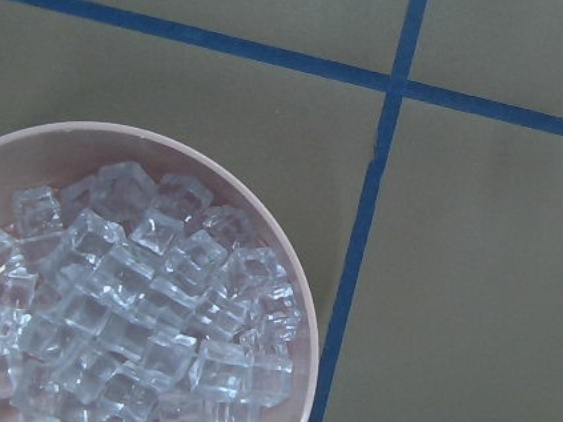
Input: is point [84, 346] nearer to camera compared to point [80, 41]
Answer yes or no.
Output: yes
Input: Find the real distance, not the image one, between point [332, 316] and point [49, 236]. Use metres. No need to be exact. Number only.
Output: 0.16
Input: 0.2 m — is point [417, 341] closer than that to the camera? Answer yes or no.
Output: no
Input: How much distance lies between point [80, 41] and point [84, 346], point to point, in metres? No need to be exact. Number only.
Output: 0.18
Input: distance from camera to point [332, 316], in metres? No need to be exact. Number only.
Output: 0.36
